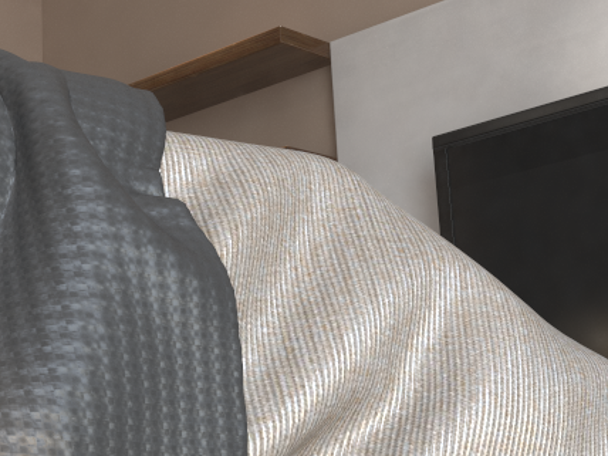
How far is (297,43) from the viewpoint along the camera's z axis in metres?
3.32

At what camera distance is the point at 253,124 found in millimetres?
3645

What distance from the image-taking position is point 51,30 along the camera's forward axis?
4.37 m

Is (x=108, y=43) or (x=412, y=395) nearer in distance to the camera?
(x=412, y=395)

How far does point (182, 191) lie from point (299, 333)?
9cm

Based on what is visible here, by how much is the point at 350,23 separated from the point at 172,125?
0.74 metres

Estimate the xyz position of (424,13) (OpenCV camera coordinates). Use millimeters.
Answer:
(310, -553, 3202)

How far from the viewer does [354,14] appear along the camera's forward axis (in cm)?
342

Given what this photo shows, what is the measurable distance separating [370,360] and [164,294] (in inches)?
4.7

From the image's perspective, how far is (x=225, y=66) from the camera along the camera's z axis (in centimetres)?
343

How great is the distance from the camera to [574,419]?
61 cm

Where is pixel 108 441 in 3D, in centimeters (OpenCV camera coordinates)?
(-7, 8, 45)

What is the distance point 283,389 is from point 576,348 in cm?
19

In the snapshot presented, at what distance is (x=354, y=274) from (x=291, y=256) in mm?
32

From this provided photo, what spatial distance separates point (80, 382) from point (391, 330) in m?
0.18

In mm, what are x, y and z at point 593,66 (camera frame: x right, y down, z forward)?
(667, -374, 2835)

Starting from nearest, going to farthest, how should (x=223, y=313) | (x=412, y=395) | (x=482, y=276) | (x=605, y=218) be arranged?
(x=223, y=313) < (x=412, y=395) < (x=482, y=276) < (x=605, y=218)

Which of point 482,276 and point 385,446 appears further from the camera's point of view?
point 482,276

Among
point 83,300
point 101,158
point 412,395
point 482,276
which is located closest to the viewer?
point 83,300

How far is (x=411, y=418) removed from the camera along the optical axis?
583 millimetres

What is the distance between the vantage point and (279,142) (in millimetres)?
3565

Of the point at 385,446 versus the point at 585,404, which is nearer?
the point at 385,446

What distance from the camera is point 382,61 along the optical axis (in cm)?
328
